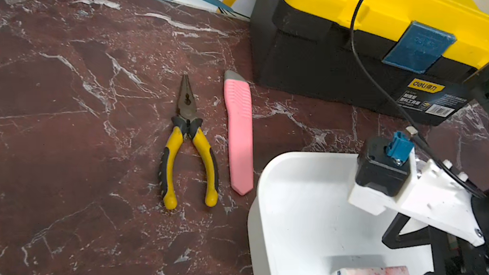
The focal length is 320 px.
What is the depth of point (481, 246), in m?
0.225
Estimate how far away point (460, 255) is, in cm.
22.2
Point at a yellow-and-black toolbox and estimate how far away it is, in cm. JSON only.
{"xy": [436, 27], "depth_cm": 37.1}
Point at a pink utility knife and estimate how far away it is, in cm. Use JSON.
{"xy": [236, 90], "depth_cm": 40.0}
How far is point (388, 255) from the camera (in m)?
0.353
